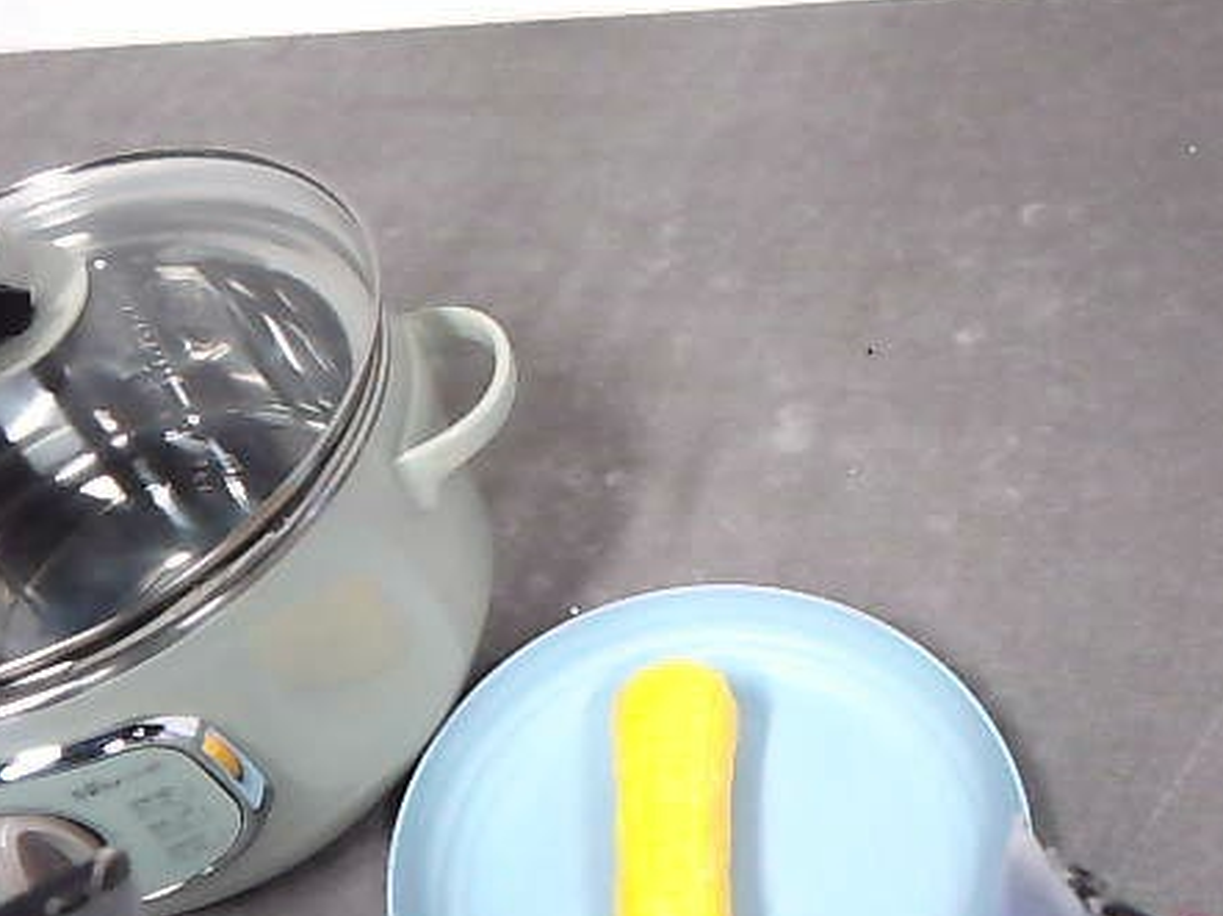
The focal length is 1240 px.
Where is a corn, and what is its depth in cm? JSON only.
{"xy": [676, 856], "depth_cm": 37.1}
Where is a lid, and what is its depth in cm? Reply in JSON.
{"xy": [117, 399], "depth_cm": 49.3}
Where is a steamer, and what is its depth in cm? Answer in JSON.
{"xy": [338, 648], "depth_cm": 38.0}
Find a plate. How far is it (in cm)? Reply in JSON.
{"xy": [892, 787], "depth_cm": 40.9}
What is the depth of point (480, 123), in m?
0.720
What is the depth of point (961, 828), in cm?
39.3
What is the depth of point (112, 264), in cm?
46.6
